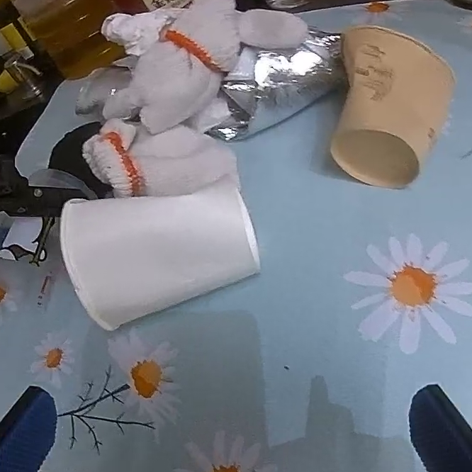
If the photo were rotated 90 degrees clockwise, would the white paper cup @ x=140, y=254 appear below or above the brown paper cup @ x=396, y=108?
Above.
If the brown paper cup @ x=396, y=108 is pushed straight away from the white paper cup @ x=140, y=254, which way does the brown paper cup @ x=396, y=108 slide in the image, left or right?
Right.
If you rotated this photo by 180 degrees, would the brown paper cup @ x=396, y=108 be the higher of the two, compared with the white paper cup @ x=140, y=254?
No.
